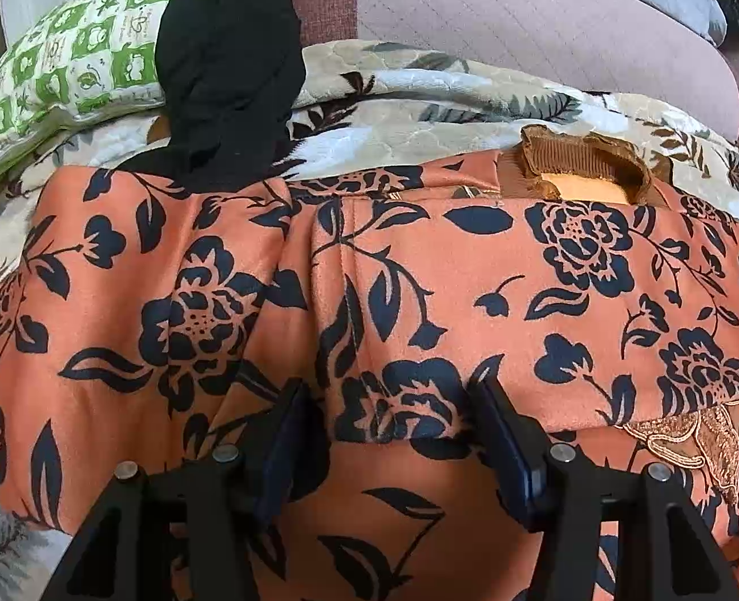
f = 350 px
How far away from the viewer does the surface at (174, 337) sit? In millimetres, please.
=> About 120 mm from the camera.
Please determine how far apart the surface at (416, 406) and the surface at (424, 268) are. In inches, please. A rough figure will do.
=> Straight line: 2 in.
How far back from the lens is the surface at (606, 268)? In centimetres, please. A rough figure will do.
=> About 15 cm from the camera.
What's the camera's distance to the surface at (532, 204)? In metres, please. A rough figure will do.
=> 0.17 m or so.
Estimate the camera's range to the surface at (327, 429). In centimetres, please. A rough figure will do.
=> Approximately 11 cm.
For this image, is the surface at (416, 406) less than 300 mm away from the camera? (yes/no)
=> yes
